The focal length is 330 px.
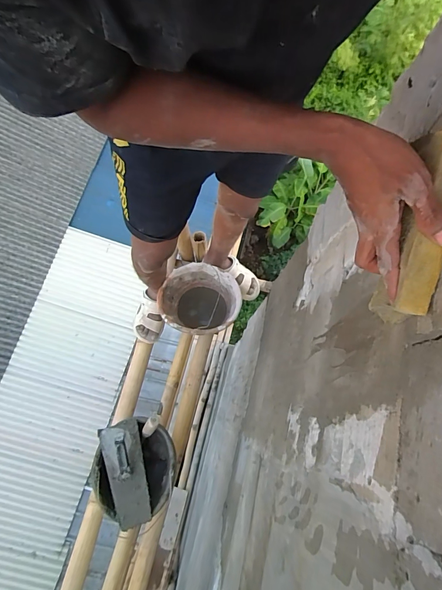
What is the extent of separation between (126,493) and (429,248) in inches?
40.53

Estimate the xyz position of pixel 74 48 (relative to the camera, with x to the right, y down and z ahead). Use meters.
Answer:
(-0.104, -0.174, 0.234)

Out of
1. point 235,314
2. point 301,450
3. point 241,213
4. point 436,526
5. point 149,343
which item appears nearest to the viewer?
point 436,526

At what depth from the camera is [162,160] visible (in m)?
0.566

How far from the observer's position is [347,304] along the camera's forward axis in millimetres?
514

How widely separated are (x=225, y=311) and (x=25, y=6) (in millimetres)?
1129

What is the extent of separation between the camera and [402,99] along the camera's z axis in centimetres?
44.8

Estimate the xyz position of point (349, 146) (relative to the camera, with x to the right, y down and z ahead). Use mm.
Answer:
(113, -130, 291)

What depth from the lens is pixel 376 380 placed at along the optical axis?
0.372m

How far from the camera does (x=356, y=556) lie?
32.4cm

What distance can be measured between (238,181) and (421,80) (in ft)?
1.472

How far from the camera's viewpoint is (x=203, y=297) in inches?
49.65

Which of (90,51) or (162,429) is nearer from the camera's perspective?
(90,51)

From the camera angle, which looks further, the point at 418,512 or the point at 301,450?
the point at 301,450

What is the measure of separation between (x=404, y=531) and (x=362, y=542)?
0.231 feet

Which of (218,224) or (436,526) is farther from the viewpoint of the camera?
(218,224)

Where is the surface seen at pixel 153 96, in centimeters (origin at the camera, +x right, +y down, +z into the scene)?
(-6.5, -19.0, 31.7)

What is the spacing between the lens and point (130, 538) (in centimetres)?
110.0

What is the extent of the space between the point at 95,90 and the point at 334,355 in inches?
17.95

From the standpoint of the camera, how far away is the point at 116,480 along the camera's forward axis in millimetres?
972

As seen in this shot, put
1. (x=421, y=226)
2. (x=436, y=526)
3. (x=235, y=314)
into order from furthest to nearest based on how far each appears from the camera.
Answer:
(x=235, y=314)
(x=421, y=226)
(x=436, y=526)

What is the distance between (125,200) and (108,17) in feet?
1.615

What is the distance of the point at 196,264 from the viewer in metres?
1.149
